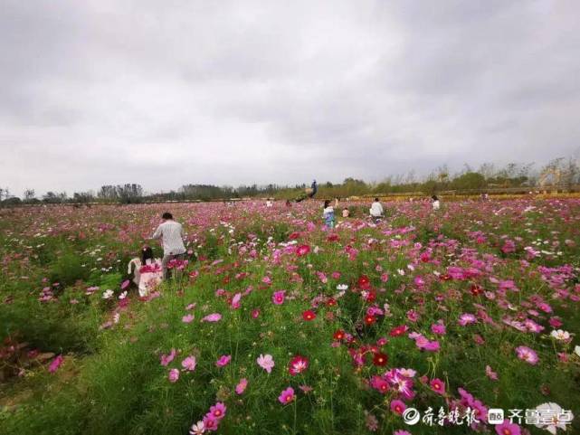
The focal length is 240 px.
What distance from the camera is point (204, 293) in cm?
305

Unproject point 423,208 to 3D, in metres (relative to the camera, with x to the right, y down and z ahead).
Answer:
(6.64, -0.45, 12.10)

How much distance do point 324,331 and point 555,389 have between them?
1.53 metres

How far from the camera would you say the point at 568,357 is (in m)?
1.71

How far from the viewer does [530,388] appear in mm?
1618

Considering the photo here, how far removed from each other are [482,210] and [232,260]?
10686mm

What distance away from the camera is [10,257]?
6359mm

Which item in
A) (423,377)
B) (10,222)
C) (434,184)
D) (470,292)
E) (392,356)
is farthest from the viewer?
(434,184)

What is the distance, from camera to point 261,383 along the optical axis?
1784 mm

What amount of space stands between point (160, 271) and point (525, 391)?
506 centimetres

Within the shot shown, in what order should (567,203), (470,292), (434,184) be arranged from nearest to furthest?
(470,292) → (567,203) → (434,184)

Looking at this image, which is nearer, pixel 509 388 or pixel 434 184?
pixel 509 388

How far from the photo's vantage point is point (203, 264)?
4.12 meters

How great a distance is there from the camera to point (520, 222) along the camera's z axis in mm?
7176

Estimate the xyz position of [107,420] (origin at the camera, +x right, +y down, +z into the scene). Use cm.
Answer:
(-129, 144, 172)

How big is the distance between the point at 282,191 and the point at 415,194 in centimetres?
2913

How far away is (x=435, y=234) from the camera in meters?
7.63

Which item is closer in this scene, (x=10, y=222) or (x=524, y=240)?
(x=524, y=240)

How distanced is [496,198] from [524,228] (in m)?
15.5

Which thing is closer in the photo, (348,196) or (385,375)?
(385,375)

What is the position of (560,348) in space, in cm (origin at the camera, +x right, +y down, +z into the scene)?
(237, 115, 213)

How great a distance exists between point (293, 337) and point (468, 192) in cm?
2832

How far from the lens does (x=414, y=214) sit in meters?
10.2
